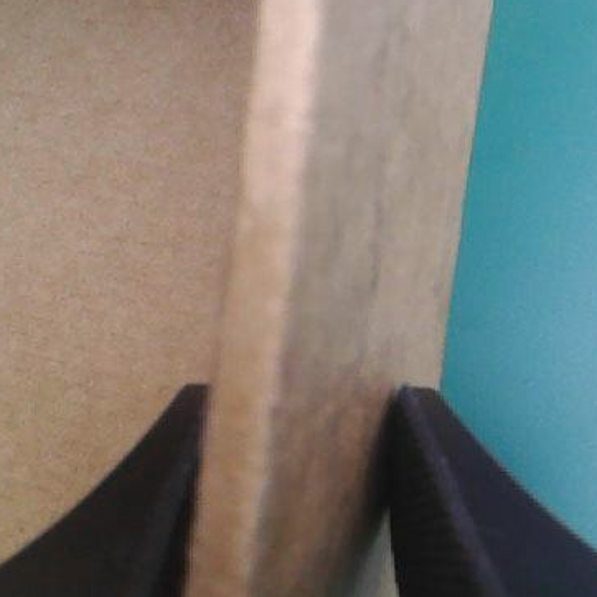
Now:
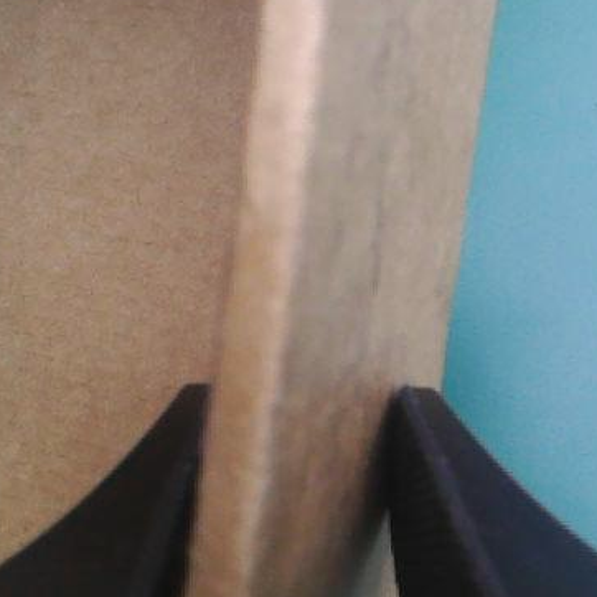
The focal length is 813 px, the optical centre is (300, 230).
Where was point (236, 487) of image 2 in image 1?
moved
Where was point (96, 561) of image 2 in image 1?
on the gripper
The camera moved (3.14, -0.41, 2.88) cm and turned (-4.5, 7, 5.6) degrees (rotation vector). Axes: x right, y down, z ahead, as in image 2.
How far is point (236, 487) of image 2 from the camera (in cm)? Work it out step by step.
Match in image 1: it moved, so can't triangulate
Depth ≈ 7.2 cm
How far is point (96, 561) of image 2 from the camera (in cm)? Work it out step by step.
Match in image 1: it moves with the camera, so can't triangulate
Depth ≈ 7.4 cm
